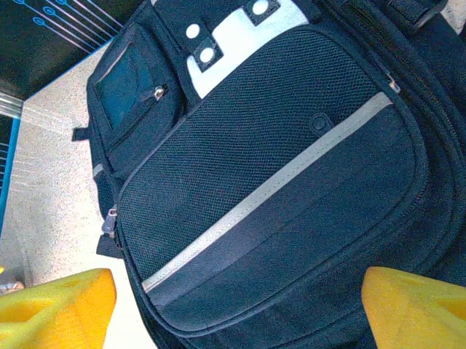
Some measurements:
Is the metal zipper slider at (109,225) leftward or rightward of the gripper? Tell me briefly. The metal zipper slider at (109,225)? left.
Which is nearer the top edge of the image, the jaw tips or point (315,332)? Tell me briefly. The jaw tips are nearer the top of the image than point (315,332).
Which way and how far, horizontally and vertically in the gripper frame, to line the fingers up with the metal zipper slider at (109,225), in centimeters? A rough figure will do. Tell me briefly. It's 14cm left and 12cm down.
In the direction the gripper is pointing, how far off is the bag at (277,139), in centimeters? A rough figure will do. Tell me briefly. 12cm ahead.
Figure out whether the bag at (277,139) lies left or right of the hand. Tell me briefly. The answer is right.
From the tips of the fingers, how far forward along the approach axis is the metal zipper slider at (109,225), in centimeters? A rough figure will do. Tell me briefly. 19cm forward.
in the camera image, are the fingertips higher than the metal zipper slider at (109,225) No.
